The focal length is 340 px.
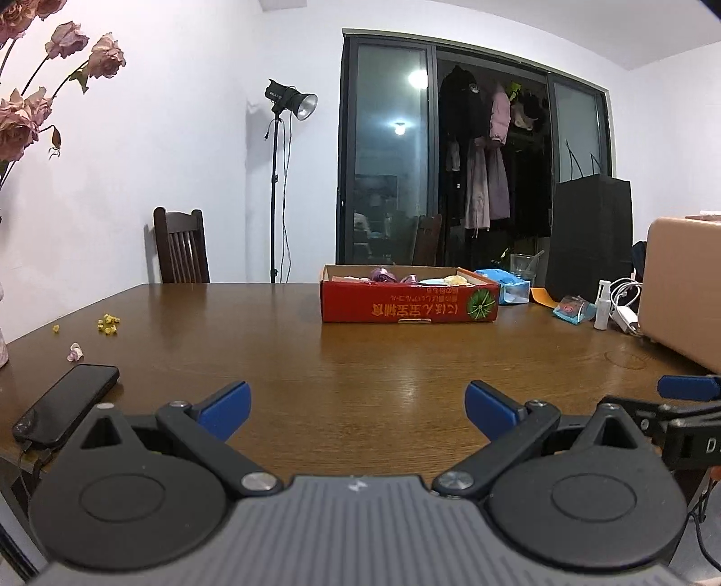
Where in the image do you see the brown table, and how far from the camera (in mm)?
(361,361), 423 mm

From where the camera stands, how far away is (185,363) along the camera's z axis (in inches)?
15.24

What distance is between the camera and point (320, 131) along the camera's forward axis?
196.9 cm

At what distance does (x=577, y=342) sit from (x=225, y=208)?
1.719 meters

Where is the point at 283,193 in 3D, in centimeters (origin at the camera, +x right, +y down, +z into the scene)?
(-47.9, -68.4, 202.1)

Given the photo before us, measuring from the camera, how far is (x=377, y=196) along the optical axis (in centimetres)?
224.1

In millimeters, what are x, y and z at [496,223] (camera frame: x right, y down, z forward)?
(1538, -878, 3509)

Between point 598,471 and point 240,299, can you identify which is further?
point 240,299

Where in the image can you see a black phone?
(68, 408)

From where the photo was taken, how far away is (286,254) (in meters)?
2.115

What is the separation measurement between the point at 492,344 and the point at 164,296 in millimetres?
736

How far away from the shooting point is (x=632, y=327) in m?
0.506

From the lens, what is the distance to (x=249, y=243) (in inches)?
82.94

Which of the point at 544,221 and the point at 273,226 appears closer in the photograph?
the point at 273,226

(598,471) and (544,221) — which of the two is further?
(544,221)

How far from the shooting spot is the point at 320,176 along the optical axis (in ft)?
6.689

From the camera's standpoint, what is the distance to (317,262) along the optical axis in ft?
7.097

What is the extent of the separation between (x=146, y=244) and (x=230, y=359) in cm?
76.4

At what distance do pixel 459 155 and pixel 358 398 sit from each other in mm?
3397
